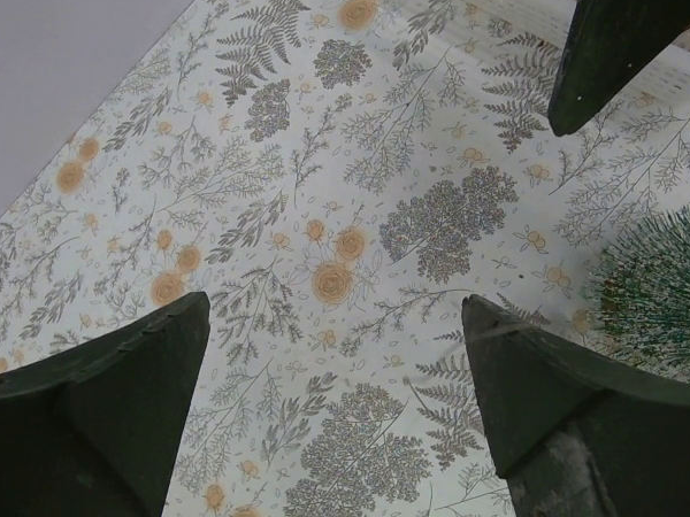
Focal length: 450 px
Prompt: which way must the white basket seen at (550, 6) travel sideways to end up centred in the photo?
Response: left

Prompt: Keeping the white basket seen at (550, 6) where it is, which way must the floral cloth seen at (330, 155) be moved to reach it, right or left?
Response: right

Prompt: relative to the white basket seen at (550, 6), is the floral cloth seen at (330, 155) down or up in the photo
Response: down

